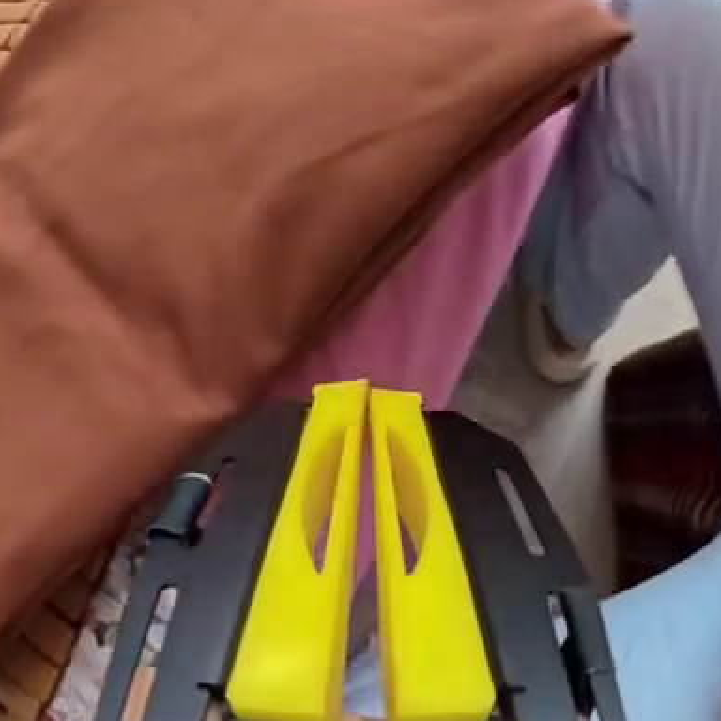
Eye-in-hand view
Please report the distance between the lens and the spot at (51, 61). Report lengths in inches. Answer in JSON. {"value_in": 11.8}
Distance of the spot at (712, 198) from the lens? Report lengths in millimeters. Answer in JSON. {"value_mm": 375}
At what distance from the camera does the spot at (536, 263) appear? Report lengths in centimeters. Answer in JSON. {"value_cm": 79.5}
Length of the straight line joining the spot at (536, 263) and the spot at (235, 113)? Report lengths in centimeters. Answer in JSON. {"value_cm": 62.3}
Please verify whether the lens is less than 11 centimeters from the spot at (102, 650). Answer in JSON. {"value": false}
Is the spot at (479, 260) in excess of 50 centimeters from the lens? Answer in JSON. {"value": false}
